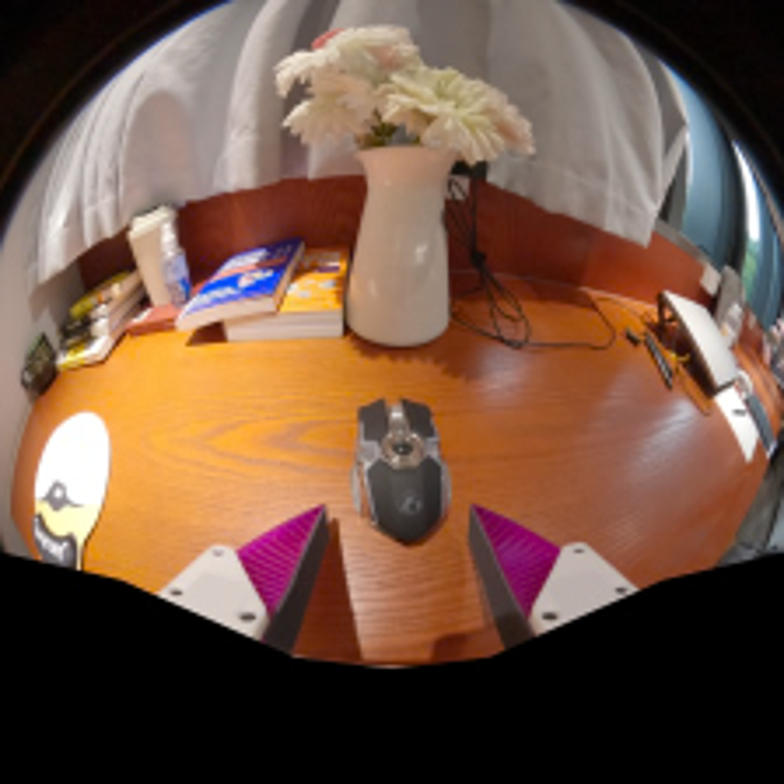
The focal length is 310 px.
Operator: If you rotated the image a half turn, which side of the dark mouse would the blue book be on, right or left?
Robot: Right
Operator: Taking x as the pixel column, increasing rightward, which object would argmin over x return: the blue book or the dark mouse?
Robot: The blue book
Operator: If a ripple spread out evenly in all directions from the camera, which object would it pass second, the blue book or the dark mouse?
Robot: The blue book
